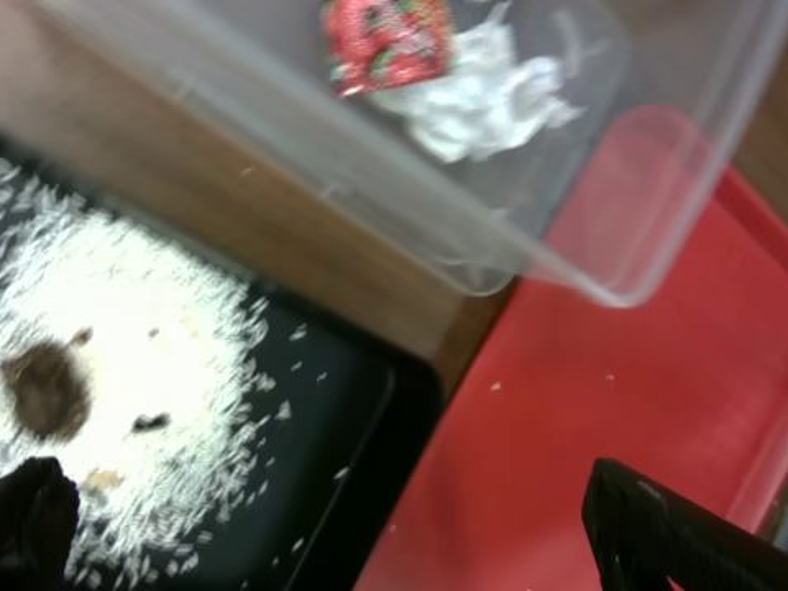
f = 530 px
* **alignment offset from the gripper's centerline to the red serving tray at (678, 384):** 25 cm right, 15 cm down.
